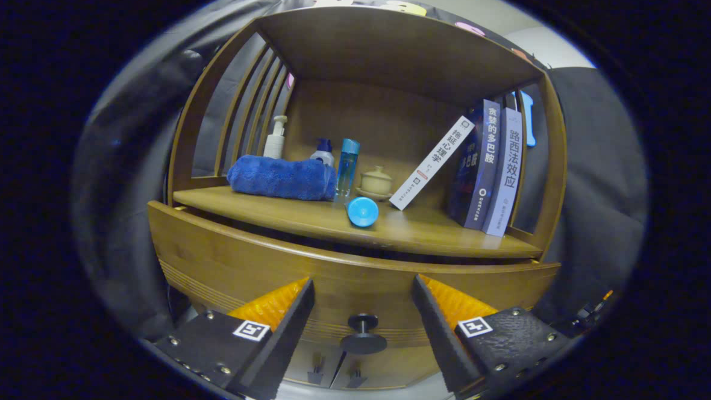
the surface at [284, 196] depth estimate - 11 inches
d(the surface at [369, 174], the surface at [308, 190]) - 6 inches
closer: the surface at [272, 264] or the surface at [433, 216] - the surface at [272, 264]
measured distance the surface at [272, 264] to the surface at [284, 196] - 7 inches
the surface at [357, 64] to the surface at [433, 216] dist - 18 inches
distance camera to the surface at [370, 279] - 5 inches
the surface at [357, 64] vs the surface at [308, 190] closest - the surface at [308, 190]
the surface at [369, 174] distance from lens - 16 inches
